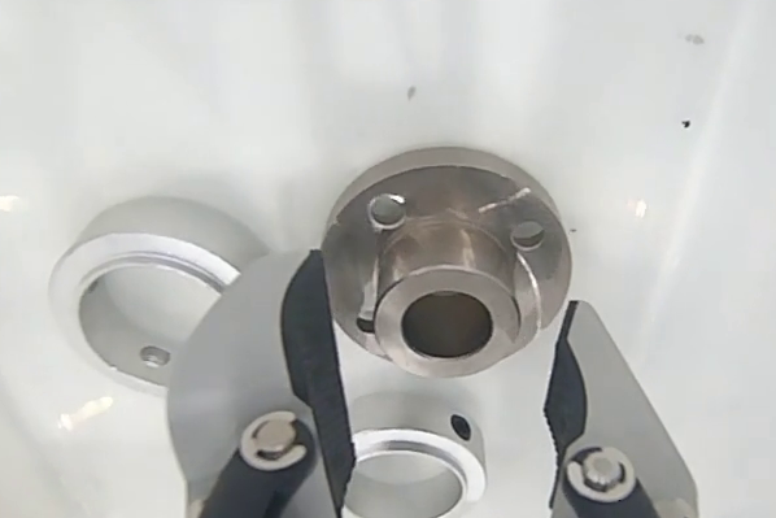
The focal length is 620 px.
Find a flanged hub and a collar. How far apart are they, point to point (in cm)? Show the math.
Flanged hub: pixel (445, 270), depth ≈ 12.0 cm
Collar: pixel (147, 290), depth ≈ 14.6 cm
Difference across the image ≈ 7.0 cm
Depth difference = 14.6 - 12.0 = 2.6 cm
Straight-line distance = sqrt(difference across the image^2 + depth difference^2) = sqrt(7.0^2 + 2.6^2) = 7.5 cm
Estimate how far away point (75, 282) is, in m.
0.131
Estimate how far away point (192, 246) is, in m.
0.128
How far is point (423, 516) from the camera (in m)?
0.178
